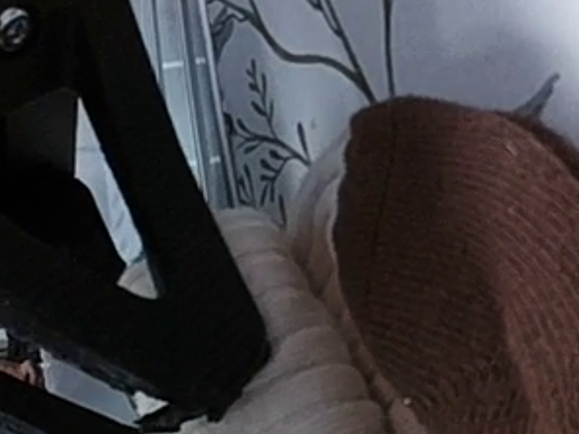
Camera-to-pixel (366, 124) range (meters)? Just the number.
0.088

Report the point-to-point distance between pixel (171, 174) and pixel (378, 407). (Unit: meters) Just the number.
0.044

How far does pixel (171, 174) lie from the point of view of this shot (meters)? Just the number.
0.097

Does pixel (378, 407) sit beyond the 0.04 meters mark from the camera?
Yes.

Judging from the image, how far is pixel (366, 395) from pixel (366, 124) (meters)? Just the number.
0.037

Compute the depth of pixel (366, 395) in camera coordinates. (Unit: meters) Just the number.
0.088

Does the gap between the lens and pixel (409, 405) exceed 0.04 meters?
Yes.

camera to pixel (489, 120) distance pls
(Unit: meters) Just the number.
0.072

